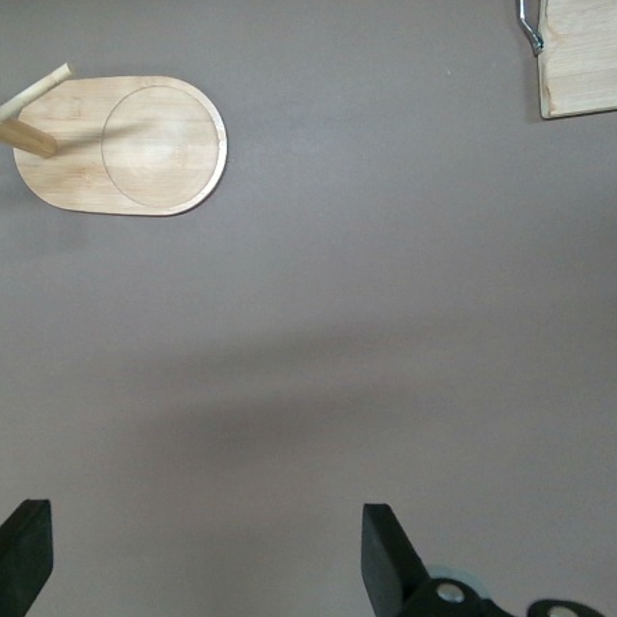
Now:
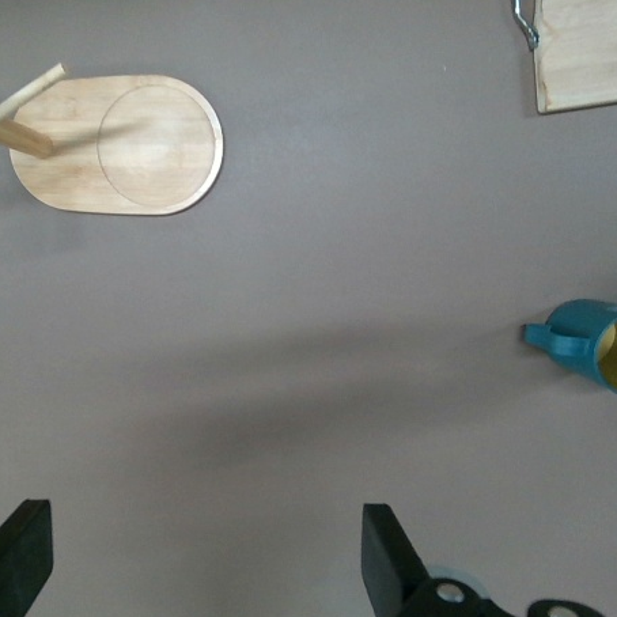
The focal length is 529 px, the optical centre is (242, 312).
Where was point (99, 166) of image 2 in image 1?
[103, 166]
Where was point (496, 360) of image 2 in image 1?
[497, 365]
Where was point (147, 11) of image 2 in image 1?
[152, 12]
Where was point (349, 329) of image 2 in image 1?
[351, 332]
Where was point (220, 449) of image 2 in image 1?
[221, 450]
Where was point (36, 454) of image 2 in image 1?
[35, 453]
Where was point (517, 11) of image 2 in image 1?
[521, 16]
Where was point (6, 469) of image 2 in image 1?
[5, 468]
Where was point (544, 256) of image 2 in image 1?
[546, 261]
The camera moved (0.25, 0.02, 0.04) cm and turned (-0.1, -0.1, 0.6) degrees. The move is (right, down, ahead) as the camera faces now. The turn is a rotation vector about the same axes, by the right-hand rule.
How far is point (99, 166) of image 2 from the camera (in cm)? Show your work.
Same point in image 1: (103, 166)
Lens distortion: small
Without the rotation = (103, 166) rotated by (0.1, 0.1, -0.6) degrees = (102, 167)
Parallax in x = 102 - 99 = 3 px, too small to triangulate
Depth ≈ 53.5 cm
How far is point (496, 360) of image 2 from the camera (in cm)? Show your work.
Same point in image 1: (497, 365)
Lens distortion: small
Without the rotation = (497, 365) rotated by (0.1, 0.1, -0.6) degrees = (499, 361)
Parallax in x = 499 - 496 = 3 px, too small to triangulate
Depth ≈ 55.6 cm
